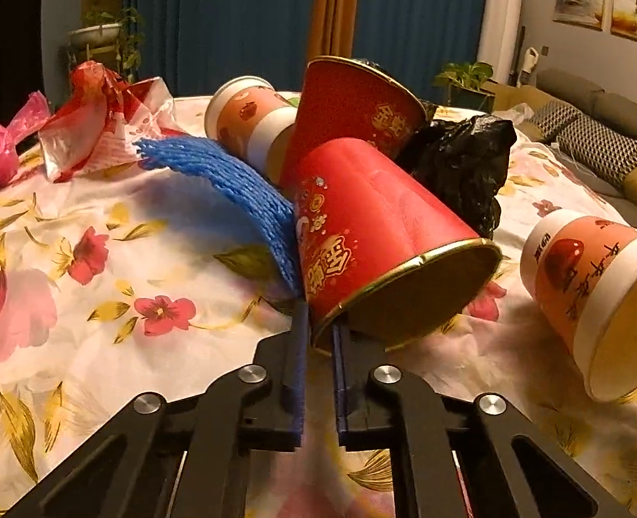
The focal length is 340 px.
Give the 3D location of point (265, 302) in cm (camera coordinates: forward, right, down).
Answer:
(15.3, -2.4, 2.0)

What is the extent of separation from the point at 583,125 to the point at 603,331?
2316 millimetres

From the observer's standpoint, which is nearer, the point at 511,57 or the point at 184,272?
the point at 184,272

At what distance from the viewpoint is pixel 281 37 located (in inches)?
93.92

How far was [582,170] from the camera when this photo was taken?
1426 mm

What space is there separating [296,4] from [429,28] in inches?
47.84

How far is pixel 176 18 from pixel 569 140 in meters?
3.084

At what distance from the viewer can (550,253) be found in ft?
0.389

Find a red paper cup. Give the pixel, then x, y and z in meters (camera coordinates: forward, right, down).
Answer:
(380,239), at (0.107, 0.020, -0.006)

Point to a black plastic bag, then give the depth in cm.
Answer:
[464, 166], 15.4 cm

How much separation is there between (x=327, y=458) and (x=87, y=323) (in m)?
0.114

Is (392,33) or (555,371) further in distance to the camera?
(392,33)

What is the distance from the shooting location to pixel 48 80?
1.141 m

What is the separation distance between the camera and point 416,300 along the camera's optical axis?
144 mm

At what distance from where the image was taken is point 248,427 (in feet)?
0.220

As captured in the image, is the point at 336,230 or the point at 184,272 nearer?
the point at 336,230

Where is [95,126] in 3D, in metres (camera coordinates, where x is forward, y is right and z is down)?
(0.193, -0.163, -0.092)

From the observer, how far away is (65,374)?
0.344ft

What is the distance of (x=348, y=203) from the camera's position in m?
0.124

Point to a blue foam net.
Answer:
[224, 189]
